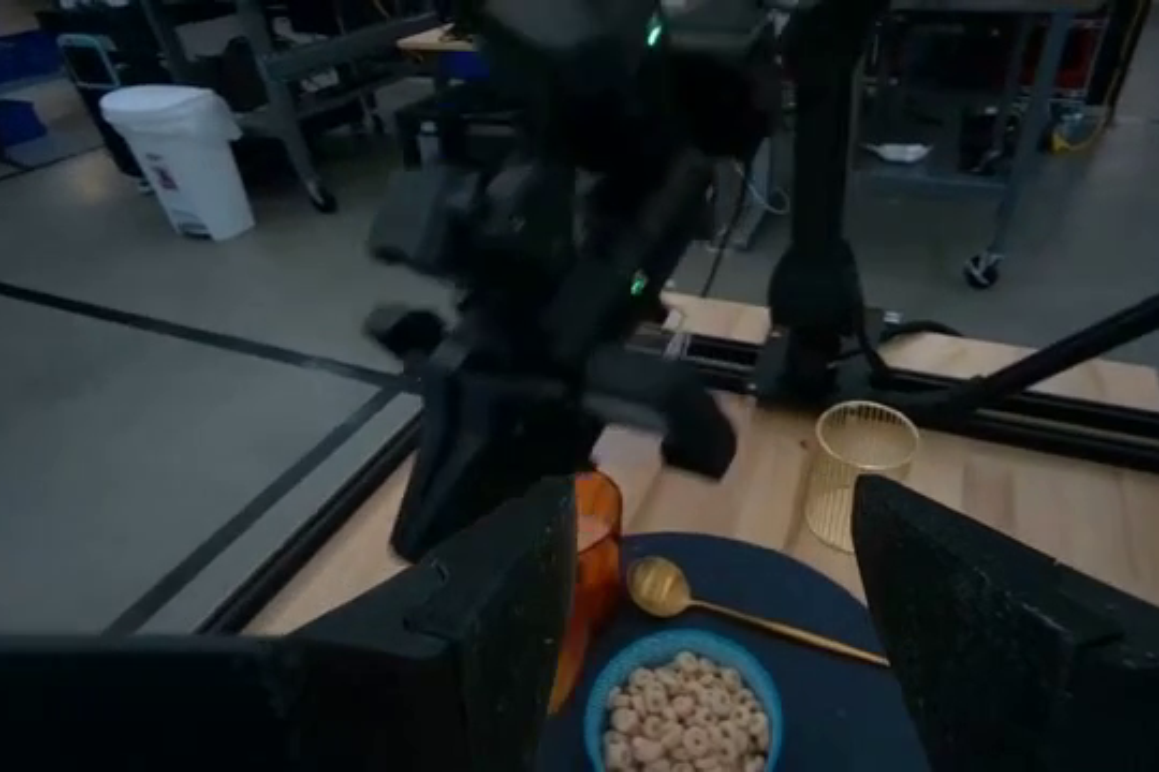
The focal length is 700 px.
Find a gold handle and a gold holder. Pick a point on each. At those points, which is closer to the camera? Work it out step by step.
Gold handle: at (778, 629), depth ≈ 53.2 cm
Gold holder: at (863, 432), depth ≈ 59.7 cm
Comparison: 53.2 < 59.7
Answer: gold handle
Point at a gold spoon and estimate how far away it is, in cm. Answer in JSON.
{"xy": [657, 588], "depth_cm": 54.4}
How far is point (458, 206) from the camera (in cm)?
22.6
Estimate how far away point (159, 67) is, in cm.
325.9
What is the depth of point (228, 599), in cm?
55.9
